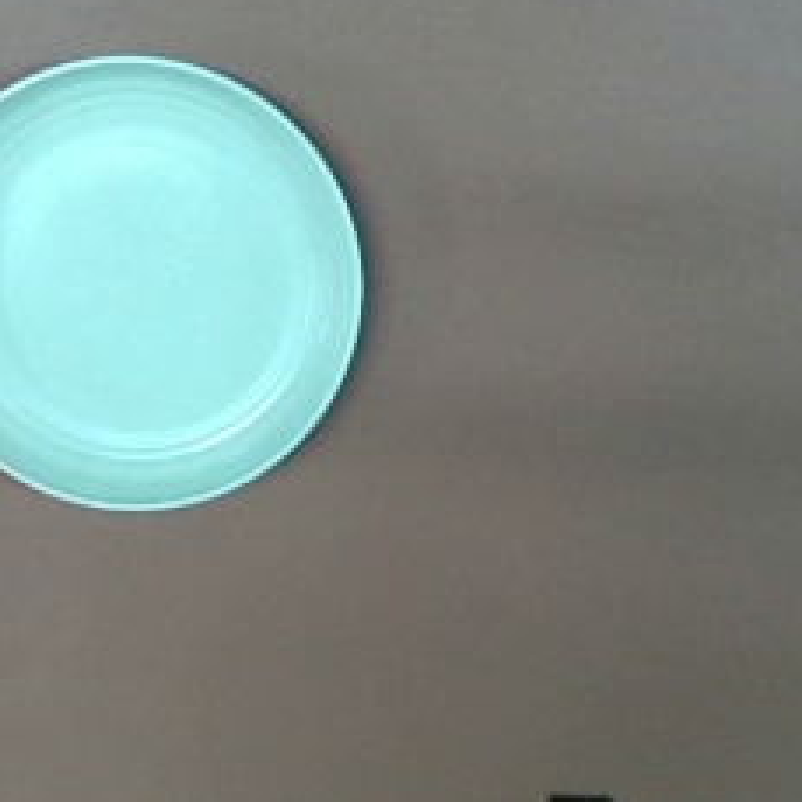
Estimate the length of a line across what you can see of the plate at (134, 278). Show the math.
Real size ≈ 19.9 cm
Opposite edges: (129, 57), (129, 513)
Apparent size = 513 − 57 = 456 px
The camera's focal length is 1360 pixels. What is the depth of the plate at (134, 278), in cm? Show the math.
Distance = focal length × real size / apparent size = 1360 × 19.9 / 456 = 59.4 cm
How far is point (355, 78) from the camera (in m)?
0.584
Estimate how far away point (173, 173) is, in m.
0.590
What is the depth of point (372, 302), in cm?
60.8
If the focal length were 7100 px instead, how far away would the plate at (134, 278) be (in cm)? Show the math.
Distance = focal length × real size / apparent size = 7100 × 19.9 / 456 = 309.8 cm
